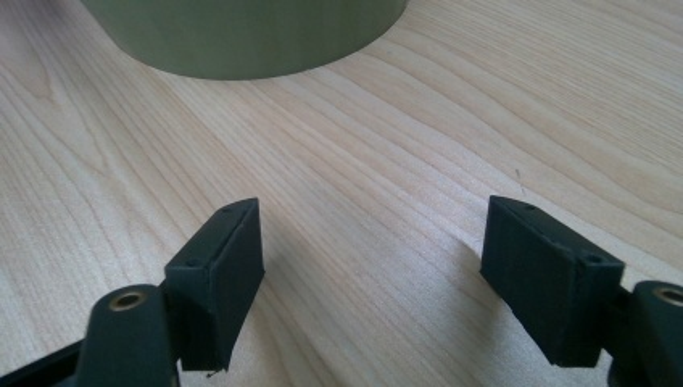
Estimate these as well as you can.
### Tell me the distance from the viewpoint to the spot at pixel (150, 270). Report lengths in cm. Round it.
11

### How far is the spot at pixel (118, 250) from where the picture was taken? Report lengths in cm. Round it.
11

### depth of the spot at pixel (273, 239)
Report lengths in cm. Round it.
11

### I'd like the distance from the camera to the spot at pixel (408, 121). Report lengths in cm. Round it.
13

### Q: distance between the spot at pixel (273, 239) and the spot at pixel (118, 250)? Report lengths in cm. Round it.
5

### From the camera's point of view, which is nearer: the spot at pixel (577, 150) or the spot at pixel (21, 37)?
spot at pixel (577, 150)

### the camera and the spot at pixel (134, 186) less than 20 centimetres apart? Reply YES or NO.
YES

